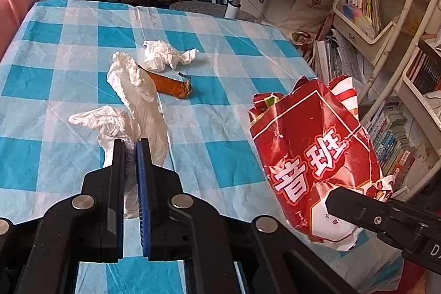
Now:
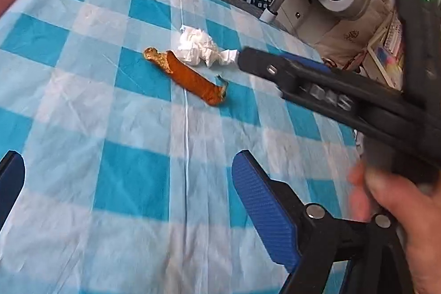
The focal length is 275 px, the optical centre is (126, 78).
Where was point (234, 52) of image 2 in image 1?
[193, 51]
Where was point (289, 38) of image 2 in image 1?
[247, 26]
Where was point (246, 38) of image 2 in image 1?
[204, 36]
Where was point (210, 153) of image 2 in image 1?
[188, 136]
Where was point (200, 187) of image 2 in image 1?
[185, 162]
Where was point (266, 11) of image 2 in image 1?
[229, 6]
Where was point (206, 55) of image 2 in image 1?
[169, 60]
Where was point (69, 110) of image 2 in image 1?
[67, 129]
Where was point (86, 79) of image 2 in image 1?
[75, 103]
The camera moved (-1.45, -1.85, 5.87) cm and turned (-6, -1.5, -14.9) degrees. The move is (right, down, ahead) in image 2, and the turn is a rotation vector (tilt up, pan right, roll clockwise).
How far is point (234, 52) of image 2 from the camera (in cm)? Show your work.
In image 1: (193, 51)
Lens distortion: too large to triangulate
Estimated depth ≈ 31.5 cm
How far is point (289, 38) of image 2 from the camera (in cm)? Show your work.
In image 1: (247, 26)
Lens distortion: too large to triangulate
Estimated depth ≈ 42.9 cm
